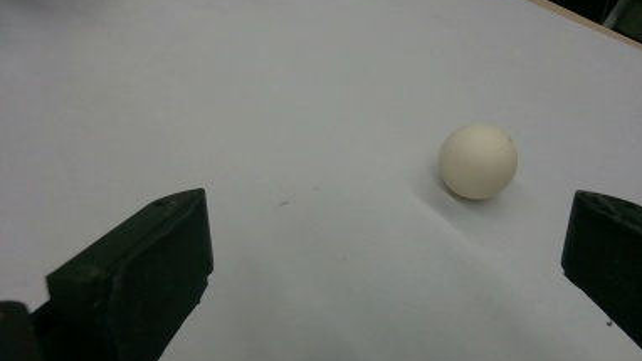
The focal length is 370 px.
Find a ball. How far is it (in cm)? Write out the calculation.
Position in the image: (478, 162)
Edges: (439, 162), (516, 162)
Apparent size = 516 - 439 = 77 px
Real size ~ 3.8 cm
Depth = focal length * real size / apparent size = 370 * 3.8 / 77 = 18.3 cm
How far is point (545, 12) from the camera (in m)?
0.39
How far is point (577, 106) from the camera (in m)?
0.28
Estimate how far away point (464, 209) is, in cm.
19.4
